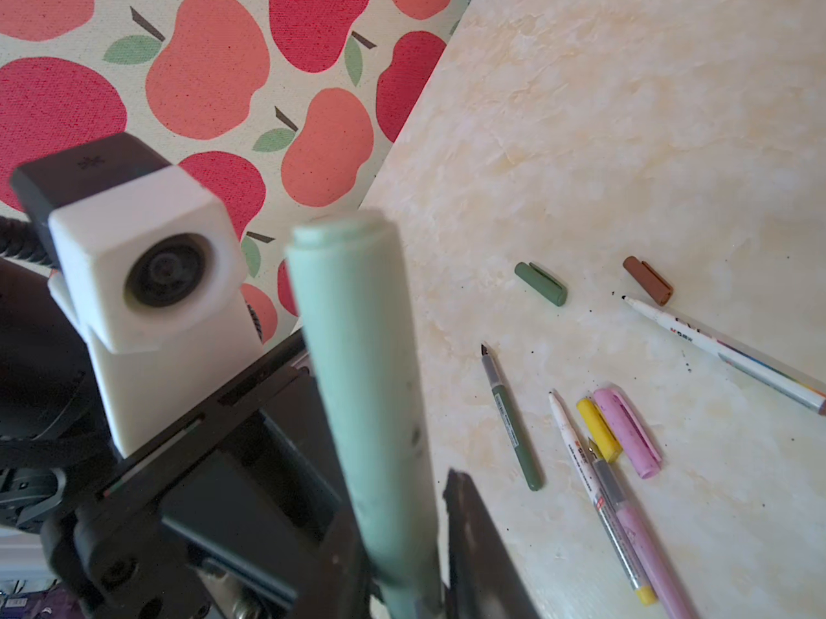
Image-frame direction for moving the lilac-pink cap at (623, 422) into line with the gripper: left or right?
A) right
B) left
B) left

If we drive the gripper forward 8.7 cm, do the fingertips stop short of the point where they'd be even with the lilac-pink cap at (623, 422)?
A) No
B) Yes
B) Yes

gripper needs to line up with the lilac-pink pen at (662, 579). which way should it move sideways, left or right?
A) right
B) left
A) right

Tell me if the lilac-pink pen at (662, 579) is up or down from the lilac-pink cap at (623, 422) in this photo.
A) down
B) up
A) down

